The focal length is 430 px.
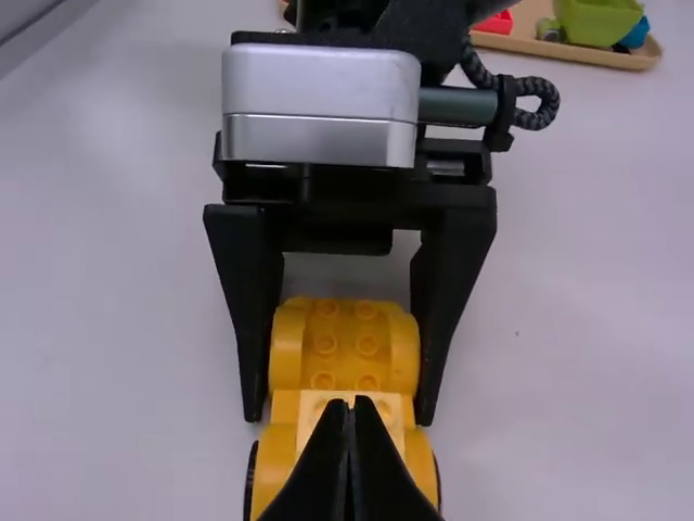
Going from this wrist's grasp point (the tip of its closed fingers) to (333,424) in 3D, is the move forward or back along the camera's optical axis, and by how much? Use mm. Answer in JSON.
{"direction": "back", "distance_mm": 17}

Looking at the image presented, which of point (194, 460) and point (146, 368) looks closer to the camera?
point (194, 460)

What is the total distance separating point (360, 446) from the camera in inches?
2.75

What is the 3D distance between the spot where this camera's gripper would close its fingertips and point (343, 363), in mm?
65

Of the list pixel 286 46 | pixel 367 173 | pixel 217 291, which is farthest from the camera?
pixel 217 291

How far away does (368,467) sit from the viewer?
6.3 centimetres

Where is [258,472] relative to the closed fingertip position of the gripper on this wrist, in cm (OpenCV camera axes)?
(-2.7, 2.7, 3.1)

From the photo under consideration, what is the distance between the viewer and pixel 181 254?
21.5 centimetres

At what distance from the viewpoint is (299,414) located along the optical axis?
5.44 inches

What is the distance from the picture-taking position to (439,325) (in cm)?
15.4

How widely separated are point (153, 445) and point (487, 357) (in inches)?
5.62

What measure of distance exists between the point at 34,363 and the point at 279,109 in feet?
0.52

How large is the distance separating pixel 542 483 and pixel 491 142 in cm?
13.2

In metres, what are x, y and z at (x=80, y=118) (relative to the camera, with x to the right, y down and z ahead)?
(-0.177, -0.097, 0.278)

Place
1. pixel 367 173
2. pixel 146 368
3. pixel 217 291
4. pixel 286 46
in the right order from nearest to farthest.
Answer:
pixel 286 46
pixel 367 173
pixel 146 368
pixel 217 291

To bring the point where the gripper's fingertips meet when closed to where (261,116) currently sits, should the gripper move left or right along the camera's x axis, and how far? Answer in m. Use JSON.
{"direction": "left", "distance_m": 0.019}

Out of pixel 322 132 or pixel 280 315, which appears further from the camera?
pixel 280 315

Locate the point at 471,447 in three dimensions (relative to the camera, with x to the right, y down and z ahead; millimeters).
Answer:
(49, 72, 167)

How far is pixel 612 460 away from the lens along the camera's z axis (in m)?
0.17

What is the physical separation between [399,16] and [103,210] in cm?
20.1

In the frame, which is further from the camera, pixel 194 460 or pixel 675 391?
pixel 675 391

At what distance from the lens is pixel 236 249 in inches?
5.82

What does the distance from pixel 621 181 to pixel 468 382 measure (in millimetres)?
202

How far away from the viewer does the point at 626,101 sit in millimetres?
362

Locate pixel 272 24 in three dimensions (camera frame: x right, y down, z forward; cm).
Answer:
(-7.1, -22.6, 39.5)

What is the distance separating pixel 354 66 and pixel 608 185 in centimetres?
26.4

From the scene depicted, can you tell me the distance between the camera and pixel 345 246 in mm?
190
